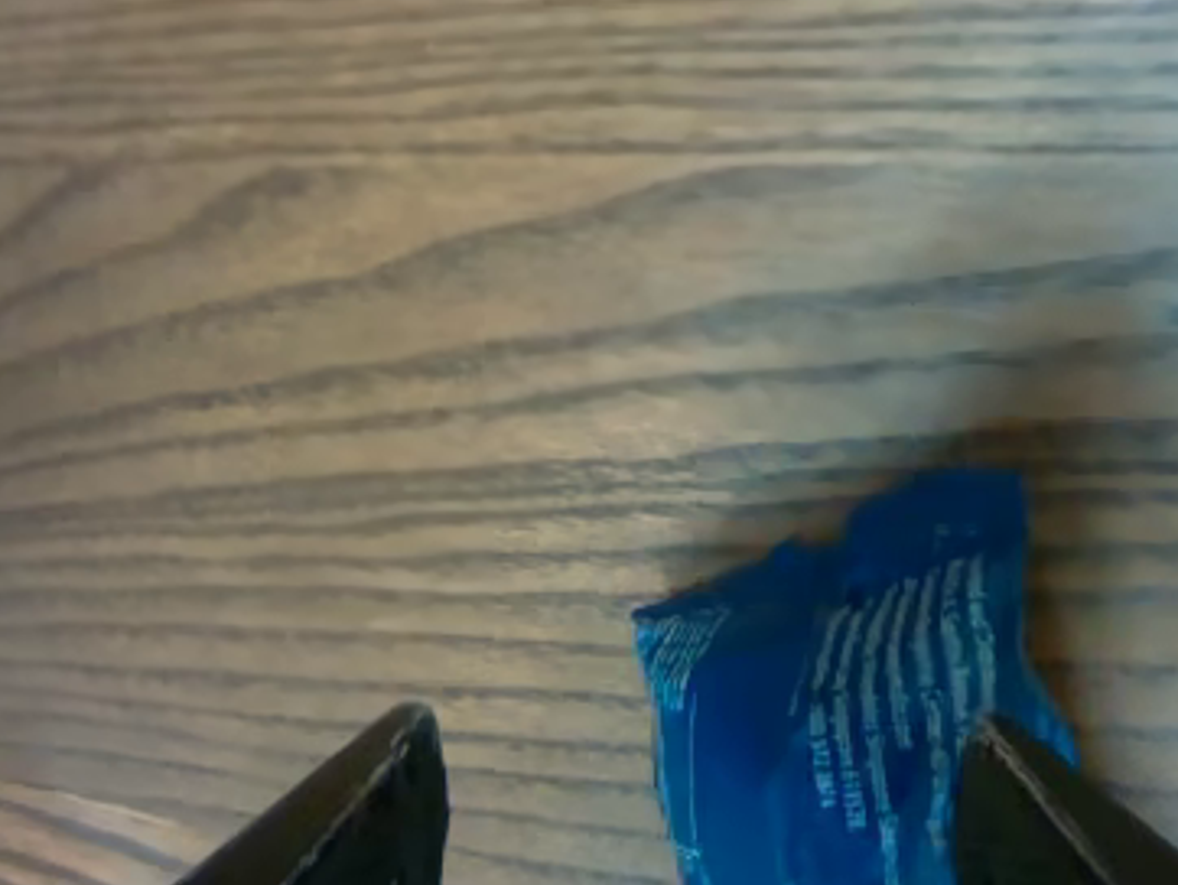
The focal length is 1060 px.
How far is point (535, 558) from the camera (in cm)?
16.5
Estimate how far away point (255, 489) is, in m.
0.185
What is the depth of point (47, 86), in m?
0.203
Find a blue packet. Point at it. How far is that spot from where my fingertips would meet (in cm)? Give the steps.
Where the fingertips would meet: pixel (691, 765), depth ≈ 9.5 cm
Blue packet: pixel (837, 658), depth ≈ 12.3 cm
Forward = object depth − fingertip depth = 12.3 − 9.5 = 2.8 cm
Right of the fingertips ≈ 1.7 cm
Down from the fingertips ≈ -0.2 cm
Distance = √(forward² + right² + down²) = √(2.8² + 1.7² + (-0.2)²) = 3.3 cm
